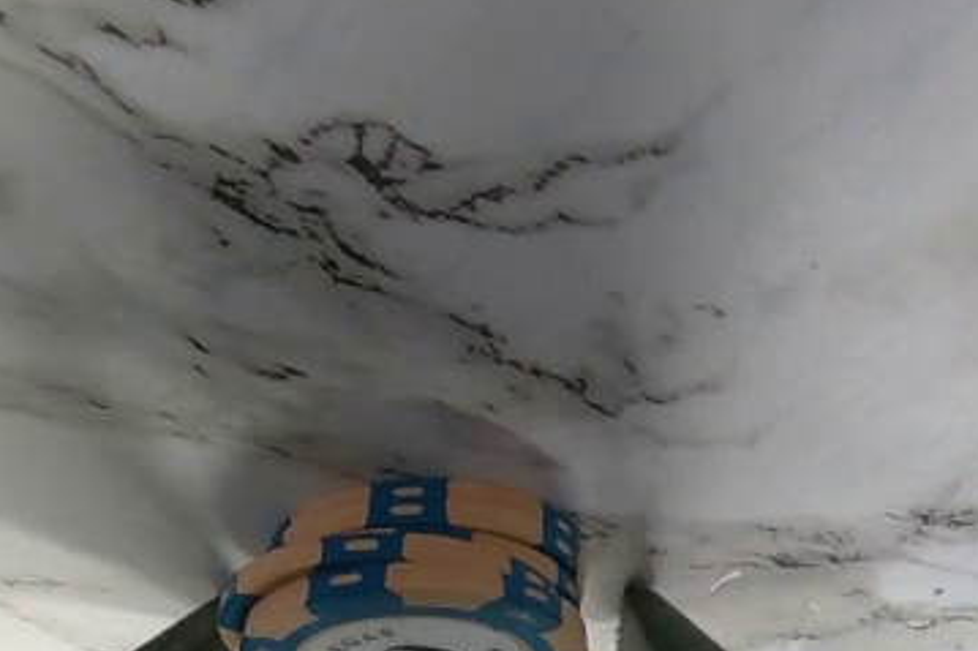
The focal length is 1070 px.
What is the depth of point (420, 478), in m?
0.12
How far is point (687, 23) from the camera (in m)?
0.07
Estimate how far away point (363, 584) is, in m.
0.11
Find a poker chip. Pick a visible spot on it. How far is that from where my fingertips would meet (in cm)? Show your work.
Where the fingertips would meet: pixel (432, 613), depth ≈ 14.9 cm
Poker chip: pixel (377, 641), depth ≈ 12.0 cm
Forward = object depth − fingertip depth = 12.0 − 14.9 = -2.9 cm
Right of the fingertips ≈ -0.5 cm
Down from the fingertips ≈ -0.1 cm
Total distance = √(forward² + right² + down²) = √((-2.9)² + (-0.5)² + (-0.1)²) = 2.9 cm
